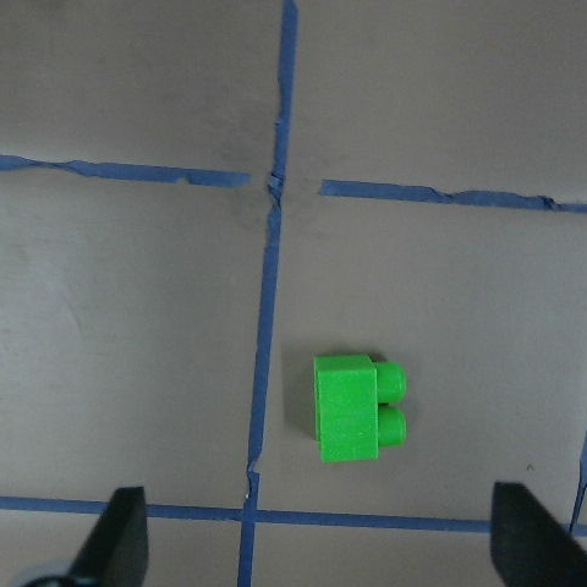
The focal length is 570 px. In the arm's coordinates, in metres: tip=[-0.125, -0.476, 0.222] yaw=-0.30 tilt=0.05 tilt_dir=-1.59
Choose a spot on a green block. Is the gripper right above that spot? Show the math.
Green block: pixel (354, 385)
Going straight down, the gripper lands at: (288, 332)
Gap right in the picture ~ 0.040 m
Gap up in the picture ~ -0.029 m
Picture right, in the arm's axes = (cos(yaw), sin(yaw)) = (cos(-0.30), sin(-0.30)) = (0.955, -0.296)
Picture up, in the arm's axes = (-sin(yaw), cos(yaw)) = (0.296, 0.955)
Move = gap right * picture right + gap up * picture up = 0.040 * (0.955, -0.296) + (-0.029) * (0.296, 0.955) = (0.030, -0.040) m
Goal = tip + move = (-0.125, -0.476) + (0.030, -0.040) = (-0.095, -0.516) m
Distance to move = sqrt(0.030**2 + (-0.040)**2) = 0.050 m
Lined up (within 0.02 m)? 0.050 >= 0.02, so no
